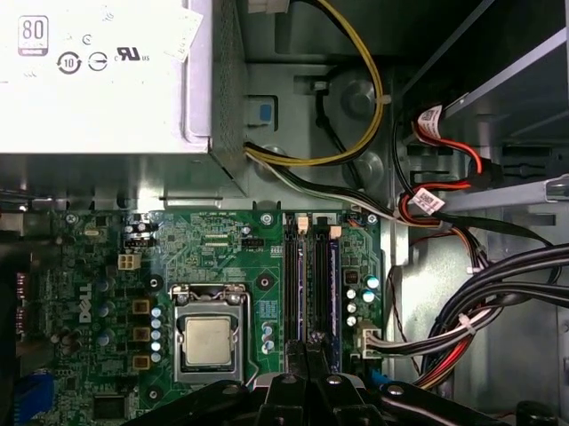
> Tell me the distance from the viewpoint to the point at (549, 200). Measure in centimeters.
About 11.3 centimeters
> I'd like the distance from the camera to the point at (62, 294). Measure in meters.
About 0.236 meters
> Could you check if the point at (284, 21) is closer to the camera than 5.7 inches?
No
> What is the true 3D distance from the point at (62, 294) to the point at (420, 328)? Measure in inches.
About 10.0 inches
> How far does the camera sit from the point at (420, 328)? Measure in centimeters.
About 25.6 centimeters
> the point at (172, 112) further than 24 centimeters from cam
No
